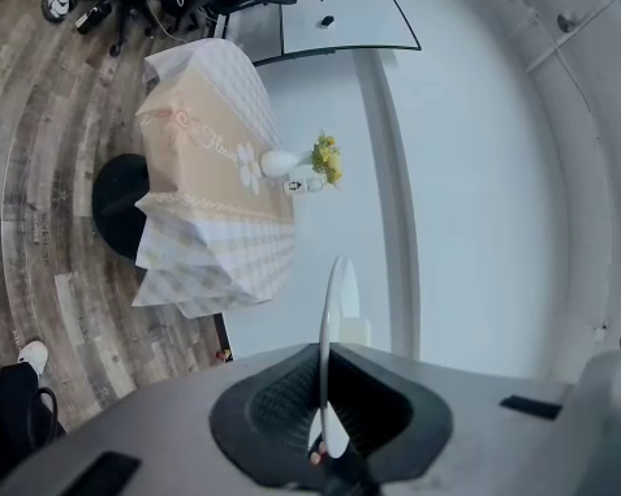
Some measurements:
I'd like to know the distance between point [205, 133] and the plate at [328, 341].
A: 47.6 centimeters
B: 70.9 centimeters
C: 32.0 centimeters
A
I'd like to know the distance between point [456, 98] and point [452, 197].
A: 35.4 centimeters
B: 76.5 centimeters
B
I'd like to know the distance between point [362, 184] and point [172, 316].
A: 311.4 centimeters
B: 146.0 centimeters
B
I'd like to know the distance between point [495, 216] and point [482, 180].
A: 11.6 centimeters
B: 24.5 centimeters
B
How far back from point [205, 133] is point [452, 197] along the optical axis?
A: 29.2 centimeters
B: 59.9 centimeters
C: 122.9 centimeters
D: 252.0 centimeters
B
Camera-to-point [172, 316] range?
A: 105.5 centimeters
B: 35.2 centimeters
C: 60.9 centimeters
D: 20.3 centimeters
A
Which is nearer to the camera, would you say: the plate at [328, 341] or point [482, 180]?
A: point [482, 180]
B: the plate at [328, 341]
B
